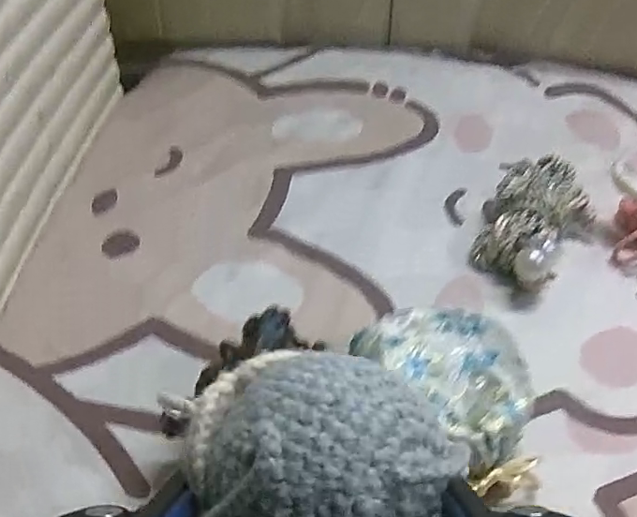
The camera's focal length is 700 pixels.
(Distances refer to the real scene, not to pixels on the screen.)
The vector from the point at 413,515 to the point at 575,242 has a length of 0.352 m.
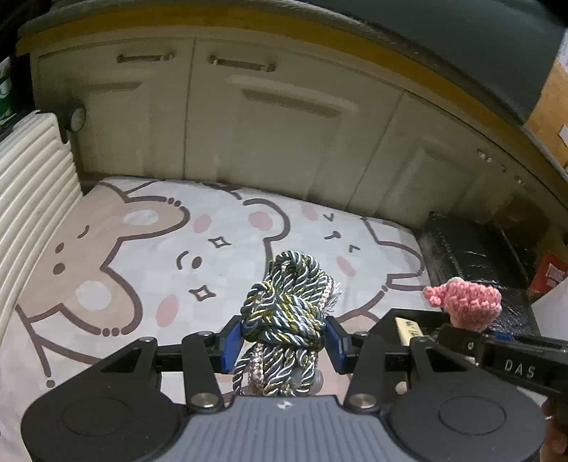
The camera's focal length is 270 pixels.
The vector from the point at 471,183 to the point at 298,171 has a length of 0.405 m.
